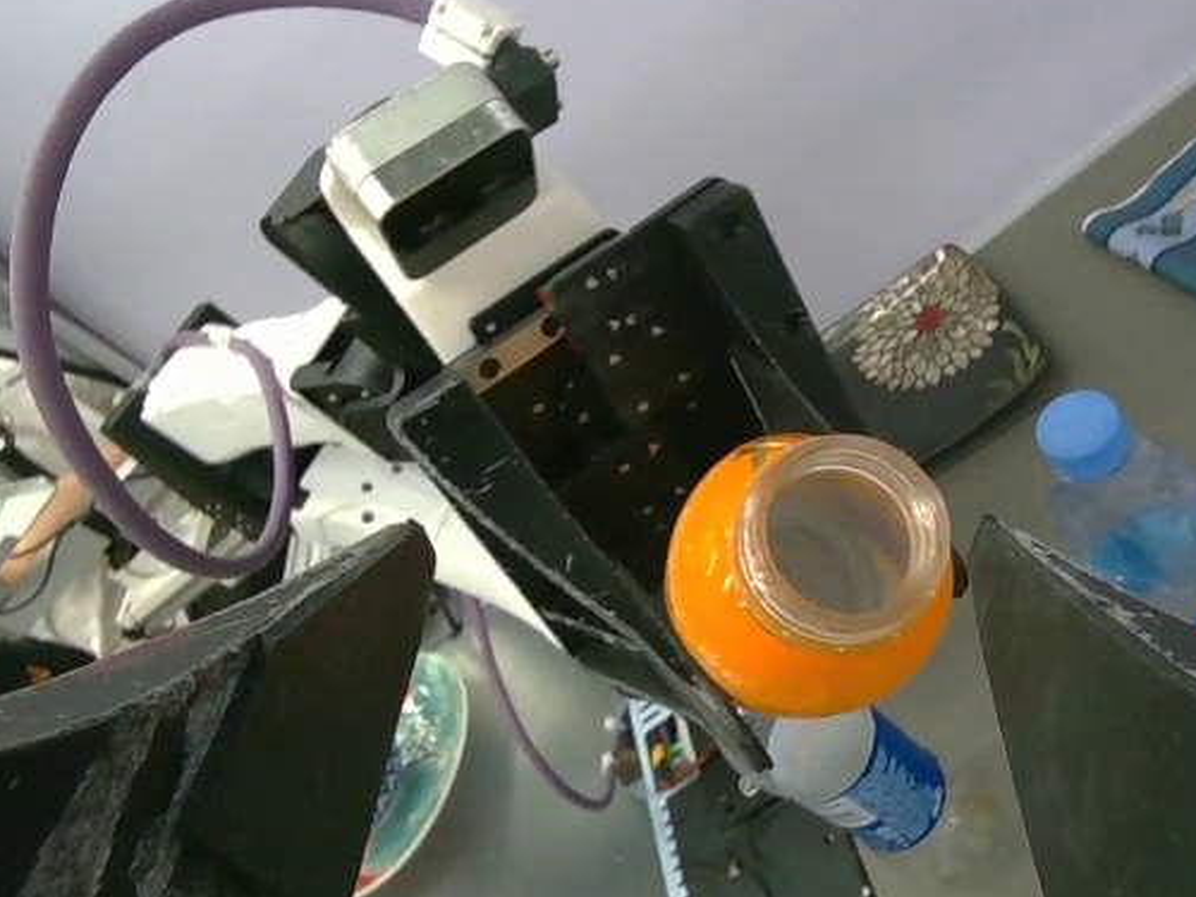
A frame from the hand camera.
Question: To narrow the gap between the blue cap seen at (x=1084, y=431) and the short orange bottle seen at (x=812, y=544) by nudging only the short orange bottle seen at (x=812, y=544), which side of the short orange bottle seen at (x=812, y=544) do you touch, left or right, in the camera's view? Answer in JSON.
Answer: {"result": "left"}

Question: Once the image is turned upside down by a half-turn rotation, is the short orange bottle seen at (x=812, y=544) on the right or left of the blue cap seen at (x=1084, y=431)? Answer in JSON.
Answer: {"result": "right"}

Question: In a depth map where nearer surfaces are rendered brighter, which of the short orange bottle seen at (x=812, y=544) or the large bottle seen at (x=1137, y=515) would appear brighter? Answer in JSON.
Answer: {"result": "the short orange bottle"}

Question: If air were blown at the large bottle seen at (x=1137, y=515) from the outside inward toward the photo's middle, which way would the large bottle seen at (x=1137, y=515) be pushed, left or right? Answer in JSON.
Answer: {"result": "left"}

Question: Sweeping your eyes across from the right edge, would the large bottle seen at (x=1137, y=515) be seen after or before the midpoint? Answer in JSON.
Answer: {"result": "before"}

